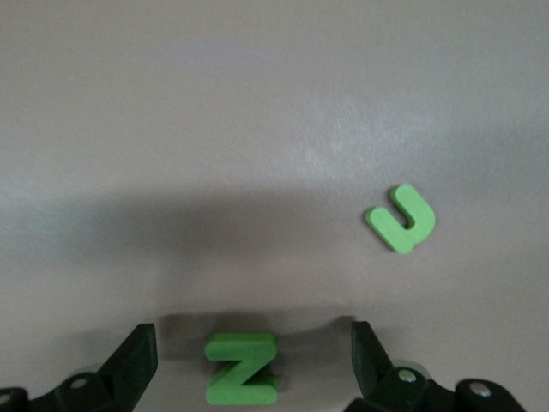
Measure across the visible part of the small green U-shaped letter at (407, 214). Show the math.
Physical size ≈ 2.4 cm
Edges: (382, 237), (424, 199)
Apparent size = √((424 − 382)² + (237 − 199)²) = 57 px
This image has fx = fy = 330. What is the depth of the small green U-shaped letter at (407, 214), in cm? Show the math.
Depth = focal length × physical size / apparent size = 330 × 2.4 / 57 = 13.9 cm
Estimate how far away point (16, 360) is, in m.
0.154
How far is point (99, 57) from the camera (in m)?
0.146
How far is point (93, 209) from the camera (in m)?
0.150
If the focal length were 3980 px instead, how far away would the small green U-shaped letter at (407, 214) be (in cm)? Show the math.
Depth = focal length × physical size / apparent size = 3980 × 2.4 / 57 = 167.6 cm
